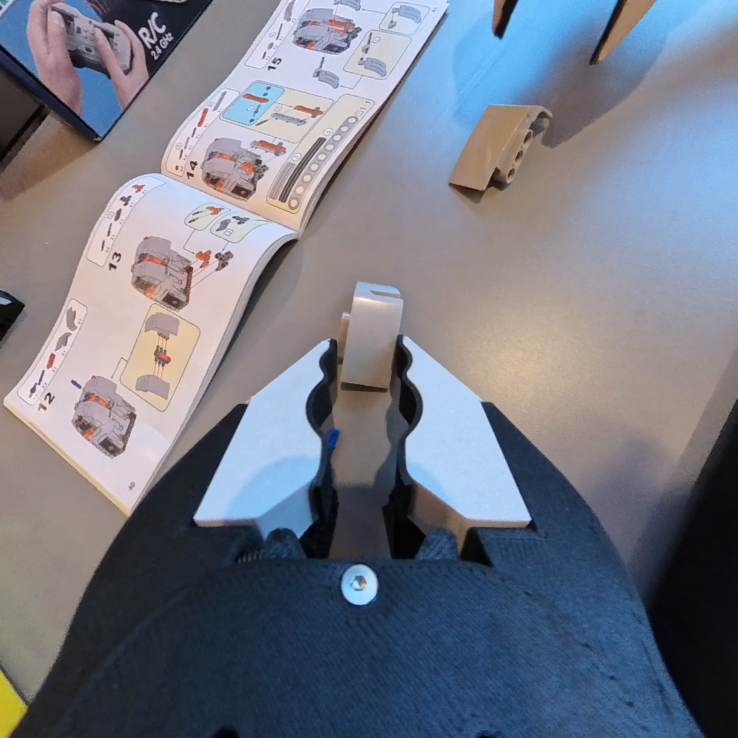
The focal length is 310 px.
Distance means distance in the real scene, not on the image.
Euclidean the spot at pixel <408, 206>–the spot at pixel <674, 675> ... 0.219 metres.
Euclidean the spot at pixel <386, 171>–the spot at pixel <366, 28> ... 0.116 metres.
Euclidean the spot at pixel <140, 109>–the spot at pixel <202, 75> ... 0.056 metres.
estimated depth of the spot at pixel <366, 28> ... 0.209 metres.
